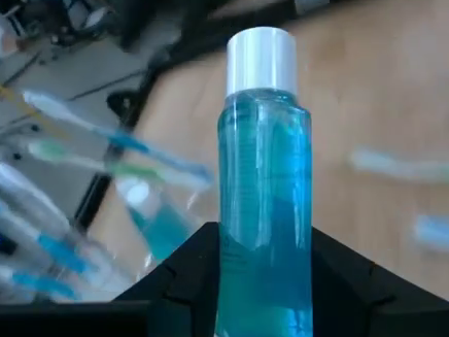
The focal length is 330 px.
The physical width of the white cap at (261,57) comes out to 0.8 inches.
